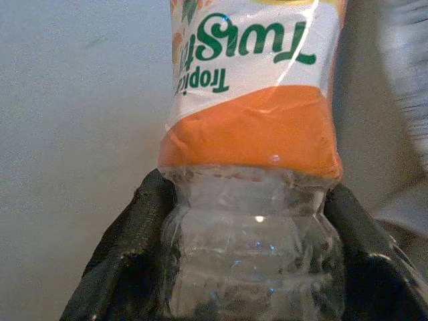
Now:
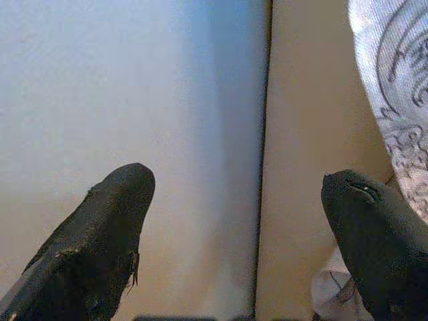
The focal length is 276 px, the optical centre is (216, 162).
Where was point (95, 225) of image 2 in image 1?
on the gripper
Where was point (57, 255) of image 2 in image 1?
on the gripper
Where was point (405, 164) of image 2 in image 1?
out of view
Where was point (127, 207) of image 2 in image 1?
on the gripper
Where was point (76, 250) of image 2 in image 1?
on the gripper
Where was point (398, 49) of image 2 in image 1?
out of view
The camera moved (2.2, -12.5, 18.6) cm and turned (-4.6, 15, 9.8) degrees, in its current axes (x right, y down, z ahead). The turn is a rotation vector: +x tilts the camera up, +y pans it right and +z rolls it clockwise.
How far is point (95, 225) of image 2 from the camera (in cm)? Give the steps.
Same point in image 1: it moves with the camera, so can't triangulate
Estimated depth ≈ 6.5 cm
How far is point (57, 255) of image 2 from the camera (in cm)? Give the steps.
Same point in image 1: it moves with the camera, so can't triangulate
Estimated depth ≈ 5.7 cm
